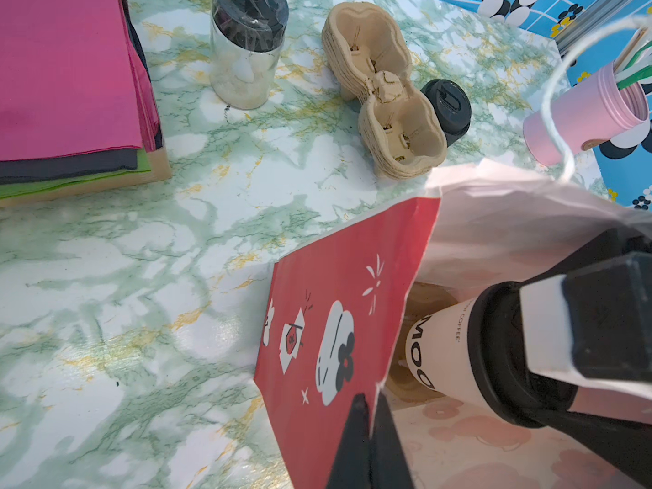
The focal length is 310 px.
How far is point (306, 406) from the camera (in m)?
0.134
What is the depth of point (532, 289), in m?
0.114
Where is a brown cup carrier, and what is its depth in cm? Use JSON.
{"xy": [362, 37], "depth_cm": 40.9}
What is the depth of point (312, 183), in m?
0.371
